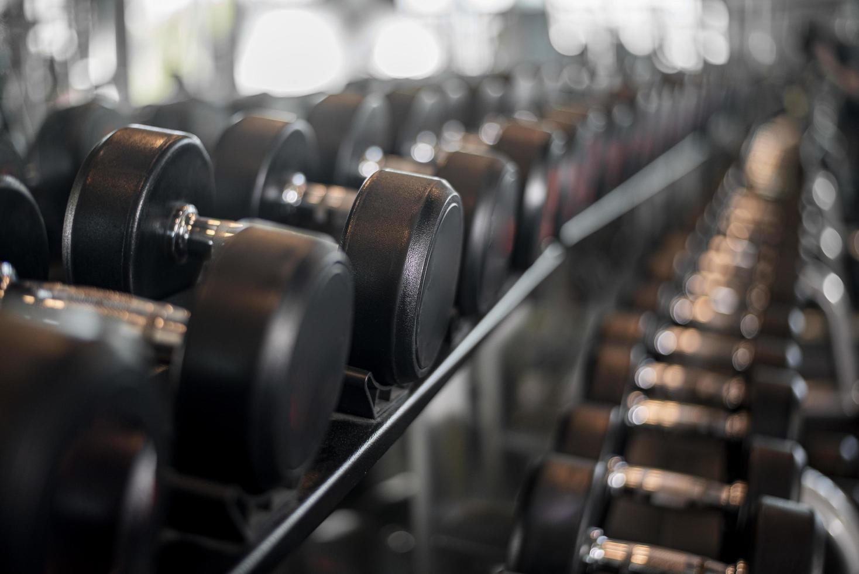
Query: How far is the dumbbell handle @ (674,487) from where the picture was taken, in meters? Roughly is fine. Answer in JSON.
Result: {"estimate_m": 1.09}
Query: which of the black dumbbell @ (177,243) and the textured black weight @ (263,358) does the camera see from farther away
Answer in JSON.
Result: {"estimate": "black dumbbell"}
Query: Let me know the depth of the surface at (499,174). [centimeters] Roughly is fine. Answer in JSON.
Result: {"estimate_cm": 102}
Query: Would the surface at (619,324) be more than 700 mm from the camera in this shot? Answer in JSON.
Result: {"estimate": true}
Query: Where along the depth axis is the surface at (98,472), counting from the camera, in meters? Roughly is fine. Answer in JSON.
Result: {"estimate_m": 0.60}
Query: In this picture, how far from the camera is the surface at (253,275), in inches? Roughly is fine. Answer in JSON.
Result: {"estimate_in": 27}
